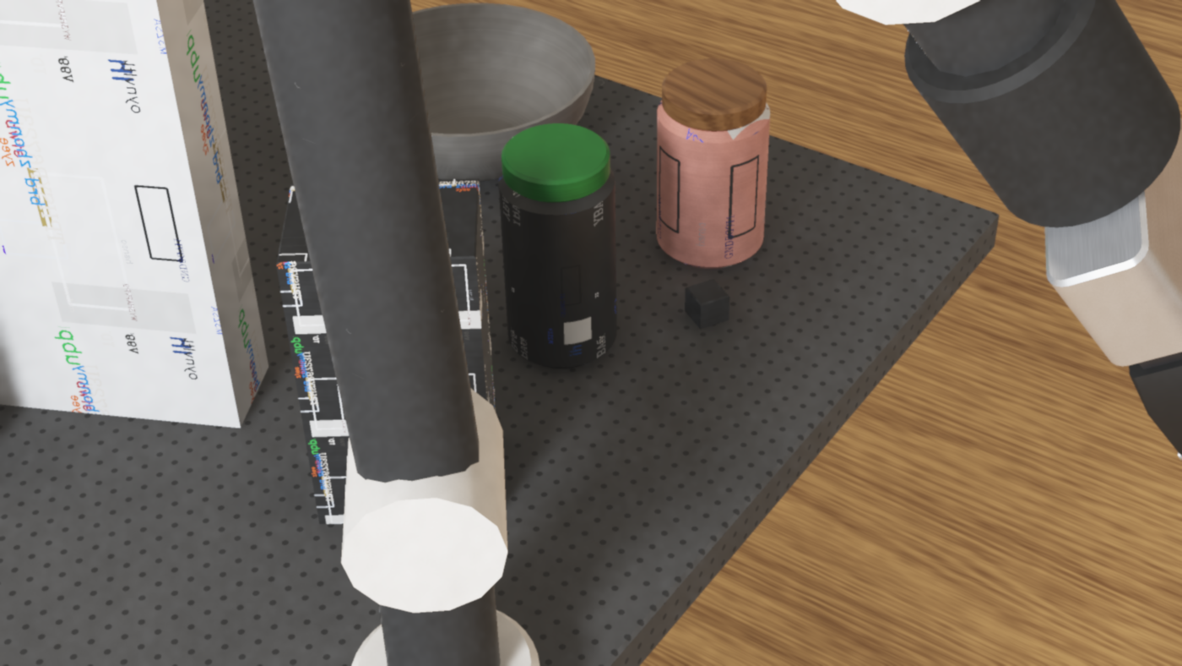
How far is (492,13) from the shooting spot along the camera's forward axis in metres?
1.246

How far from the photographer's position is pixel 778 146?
1.217 meters

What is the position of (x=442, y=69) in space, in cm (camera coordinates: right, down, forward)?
(-10.6, -18.8, 125.6)

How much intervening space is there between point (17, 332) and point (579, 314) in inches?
12.43

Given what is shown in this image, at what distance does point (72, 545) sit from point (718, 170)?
428 mm

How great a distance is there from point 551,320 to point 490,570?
0.299 meters

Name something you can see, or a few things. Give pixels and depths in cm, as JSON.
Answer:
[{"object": "jar", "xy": [559, 244], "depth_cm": 97.4}]

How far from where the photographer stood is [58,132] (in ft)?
2.916

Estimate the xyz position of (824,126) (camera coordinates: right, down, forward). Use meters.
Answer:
(0.388, -0.343, 2.920)

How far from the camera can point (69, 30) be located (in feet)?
2.782

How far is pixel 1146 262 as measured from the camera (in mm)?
602

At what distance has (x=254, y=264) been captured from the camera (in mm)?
1124

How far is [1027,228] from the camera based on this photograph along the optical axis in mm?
2689

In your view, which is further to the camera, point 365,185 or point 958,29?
point 365,185

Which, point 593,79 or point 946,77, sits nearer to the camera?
point 946,77

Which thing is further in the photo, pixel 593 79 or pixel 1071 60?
pixel 593 79

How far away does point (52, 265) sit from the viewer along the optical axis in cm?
94.7

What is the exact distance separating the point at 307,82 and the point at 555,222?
1.252 feet
